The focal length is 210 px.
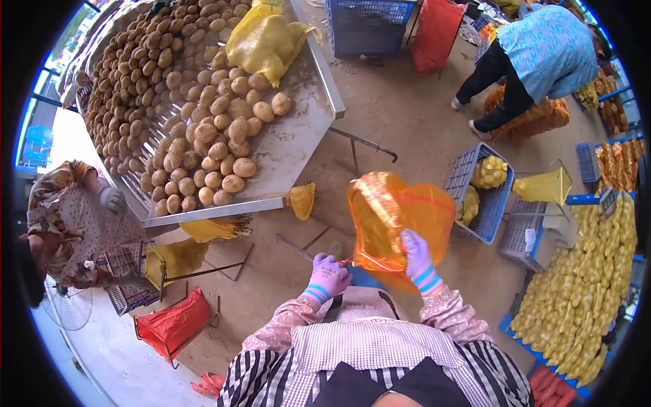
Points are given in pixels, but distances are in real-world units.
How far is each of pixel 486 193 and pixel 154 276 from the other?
2.091m

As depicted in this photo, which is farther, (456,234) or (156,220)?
(456,234)

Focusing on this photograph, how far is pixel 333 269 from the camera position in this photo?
522mm

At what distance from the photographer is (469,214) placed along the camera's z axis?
40.30 inches

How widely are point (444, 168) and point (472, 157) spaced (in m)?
0.263

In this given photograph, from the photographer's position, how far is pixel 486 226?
41.42 inches

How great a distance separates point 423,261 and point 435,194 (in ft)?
1.122

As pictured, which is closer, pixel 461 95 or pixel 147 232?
pixel 147 232

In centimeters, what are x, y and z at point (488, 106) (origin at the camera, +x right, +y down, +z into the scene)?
(113.2, -71.8, 109.0)

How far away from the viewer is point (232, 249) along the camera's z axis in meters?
1.263

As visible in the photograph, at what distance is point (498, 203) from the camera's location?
1023 millimetres

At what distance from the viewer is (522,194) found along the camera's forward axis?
926 millimetres

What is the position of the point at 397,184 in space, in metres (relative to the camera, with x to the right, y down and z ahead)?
(0.184, -0.058, 0.586)

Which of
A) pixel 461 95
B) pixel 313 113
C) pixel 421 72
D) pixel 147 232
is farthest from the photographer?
pixel 421 72

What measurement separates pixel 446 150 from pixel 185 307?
6.738ft

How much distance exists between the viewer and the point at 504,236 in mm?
1224

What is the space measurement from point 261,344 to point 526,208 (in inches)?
69.44

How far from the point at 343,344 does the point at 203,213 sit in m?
0.462

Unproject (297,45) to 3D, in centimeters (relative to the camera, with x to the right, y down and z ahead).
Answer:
(-10.5, -46.1, 47.2)

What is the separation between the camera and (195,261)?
2.961ft

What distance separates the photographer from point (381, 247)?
0.630 meters

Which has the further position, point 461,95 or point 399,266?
point 461,95

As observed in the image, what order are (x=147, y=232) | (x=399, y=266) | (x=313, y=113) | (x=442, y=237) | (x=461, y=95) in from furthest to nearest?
(x=461, y=95) > (x=147, y=232) > (x=442, y=237) > (x=313, y=113) > (x=399, y=266)
